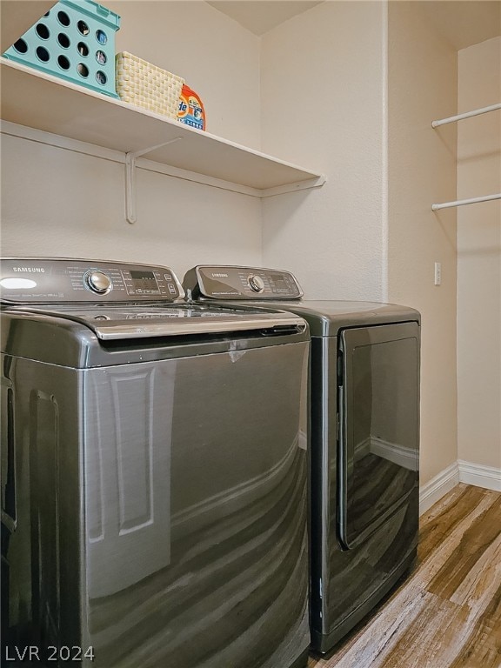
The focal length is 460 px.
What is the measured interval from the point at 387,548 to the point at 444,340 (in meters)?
1.25

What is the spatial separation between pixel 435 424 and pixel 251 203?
1.46 m

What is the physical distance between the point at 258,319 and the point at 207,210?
1.11m

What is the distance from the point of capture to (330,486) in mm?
1326

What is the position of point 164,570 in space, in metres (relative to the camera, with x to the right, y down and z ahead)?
(-0.17, 0.47, 0.91)

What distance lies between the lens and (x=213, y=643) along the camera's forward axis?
3.34 ft

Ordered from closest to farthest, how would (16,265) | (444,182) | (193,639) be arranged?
(193,639) < (16,265) < (444,182)

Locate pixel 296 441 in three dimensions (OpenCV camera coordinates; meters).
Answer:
(0.12, 0.29, 1.22)

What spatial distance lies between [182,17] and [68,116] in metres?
0.88

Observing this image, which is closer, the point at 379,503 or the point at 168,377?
the point at 168,377

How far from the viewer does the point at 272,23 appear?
217cm

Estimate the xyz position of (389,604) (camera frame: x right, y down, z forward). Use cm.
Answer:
(48, 94, 159)

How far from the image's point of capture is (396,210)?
1956 millimetres

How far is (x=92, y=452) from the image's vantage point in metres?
0.79

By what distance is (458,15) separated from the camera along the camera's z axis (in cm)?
214

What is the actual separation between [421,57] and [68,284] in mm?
1933

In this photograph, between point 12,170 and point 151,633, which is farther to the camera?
point 12,170

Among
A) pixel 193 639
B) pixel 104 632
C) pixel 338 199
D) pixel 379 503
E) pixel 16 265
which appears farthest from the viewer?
pixel 338 199

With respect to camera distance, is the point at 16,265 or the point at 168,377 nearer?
the point at 168,377

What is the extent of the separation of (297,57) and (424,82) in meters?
0.61

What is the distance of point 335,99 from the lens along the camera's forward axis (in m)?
2.02

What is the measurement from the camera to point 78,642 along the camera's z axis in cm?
80

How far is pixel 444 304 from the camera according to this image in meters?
2.43
